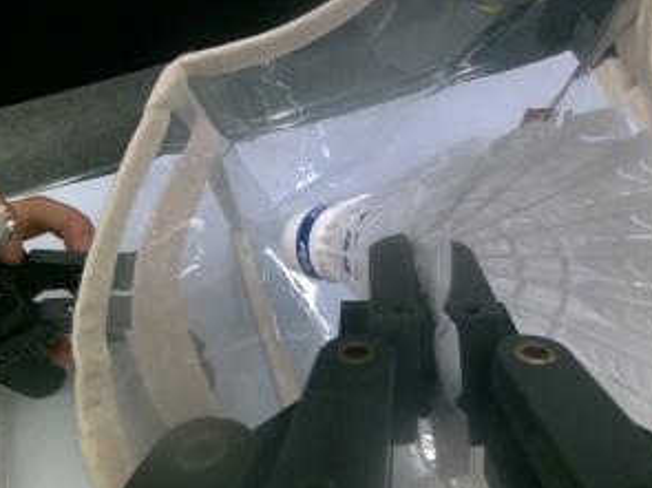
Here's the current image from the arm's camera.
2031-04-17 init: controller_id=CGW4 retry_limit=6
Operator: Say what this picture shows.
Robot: It shows a dark gripper holding a white shuttlecock at a see-through bag with beige trim.
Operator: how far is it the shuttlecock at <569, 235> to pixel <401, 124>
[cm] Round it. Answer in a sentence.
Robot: The distance of the shuttlecock at <569, 235> from pixel <401, 124> is about 26 cm.
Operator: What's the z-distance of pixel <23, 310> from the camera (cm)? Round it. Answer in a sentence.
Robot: The z-distance from the camera to pixel <23, 310> is 21 cm.
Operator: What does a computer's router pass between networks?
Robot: Data packets
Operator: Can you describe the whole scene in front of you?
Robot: My dark gripper is closed on the skirt of a white shuttlecock with a blue band near its tip. Around it is a clear plastic bag with beige fabric edging, over a pale surface. At the left edge, part of a hand can be seen by another dark gripper-like device.
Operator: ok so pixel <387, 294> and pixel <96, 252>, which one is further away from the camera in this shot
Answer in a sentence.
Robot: Seen from the camera, of pixel <387, 294> and pixel <96, 252> the further one is pixel <96, 252>.
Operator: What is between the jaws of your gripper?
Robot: The skirt of a white shuttlecock is between the jaws.
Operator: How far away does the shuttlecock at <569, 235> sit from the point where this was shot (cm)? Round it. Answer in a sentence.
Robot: The estimated depth of the shuttlecock at <569, 235> from the camera is 15 cm.
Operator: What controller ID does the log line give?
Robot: The controller ID is CGW4.
